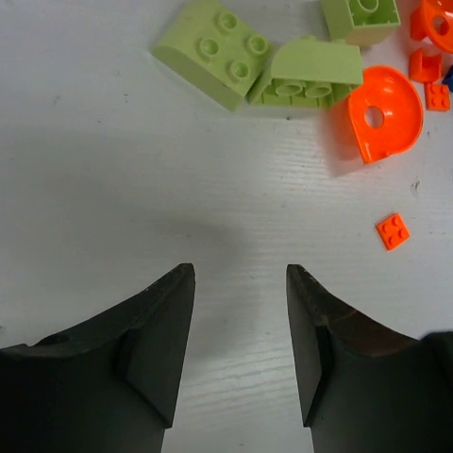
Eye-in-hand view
### If the gripper pushed the orange disc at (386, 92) sideways away from itself, which way would the orange disc slide, left or right, from the camera's view?
Right

### To centre the orange disc, which direction would be counterproductive to pan, left or right?
Left

